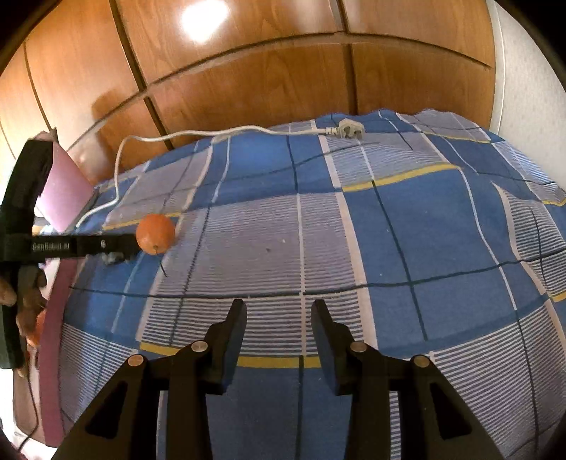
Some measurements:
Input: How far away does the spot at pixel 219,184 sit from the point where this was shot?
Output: It's roughly 10.0 inches from the lens.
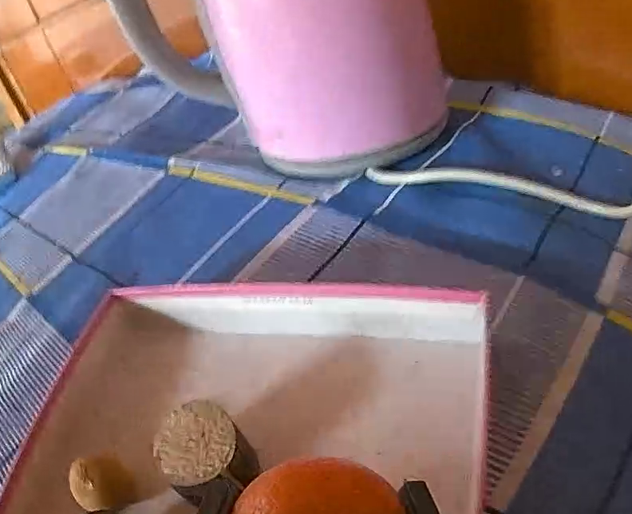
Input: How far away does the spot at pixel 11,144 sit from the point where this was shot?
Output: It's roughly 28.2 inches from the lens.
